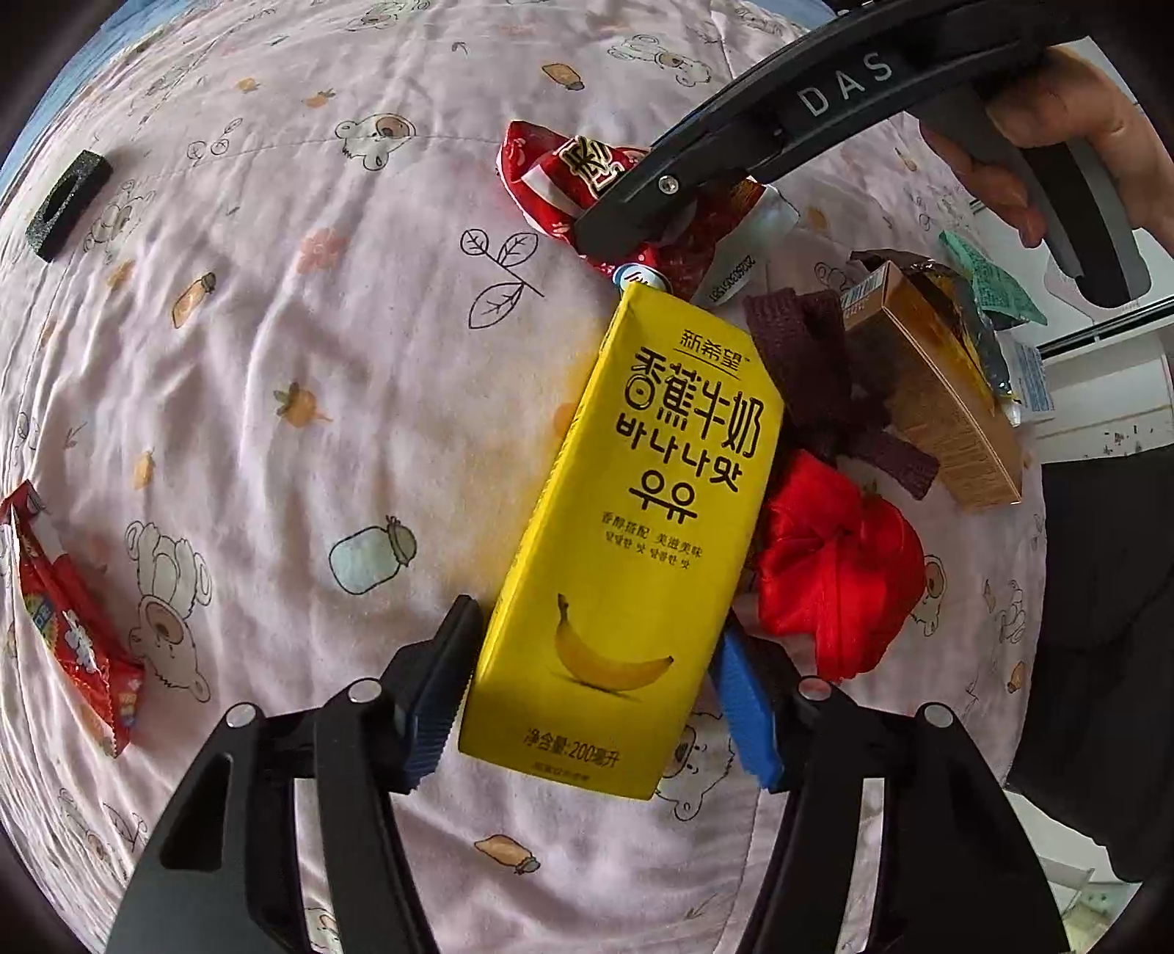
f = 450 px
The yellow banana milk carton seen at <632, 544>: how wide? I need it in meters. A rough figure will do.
Maybe 0.05 m.
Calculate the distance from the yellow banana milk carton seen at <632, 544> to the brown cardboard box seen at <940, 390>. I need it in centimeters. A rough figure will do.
Approximately 14 cm.
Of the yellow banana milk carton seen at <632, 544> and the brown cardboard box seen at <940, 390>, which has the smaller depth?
That would be the yellow banana milk carton.
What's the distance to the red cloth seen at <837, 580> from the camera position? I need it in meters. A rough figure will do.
0.12 m or so.
